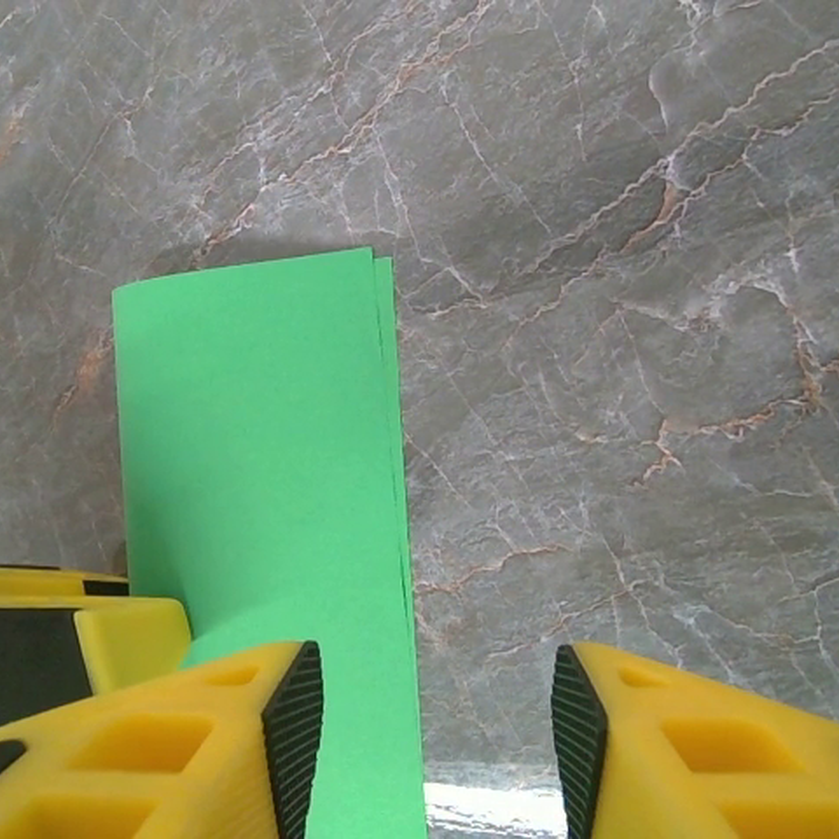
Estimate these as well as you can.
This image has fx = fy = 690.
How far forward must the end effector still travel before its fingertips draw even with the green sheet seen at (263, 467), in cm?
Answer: 9.9
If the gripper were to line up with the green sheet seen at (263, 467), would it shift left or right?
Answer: left
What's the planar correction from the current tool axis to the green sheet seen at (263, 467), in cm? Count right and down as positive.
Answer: [-4.9, 2.6]
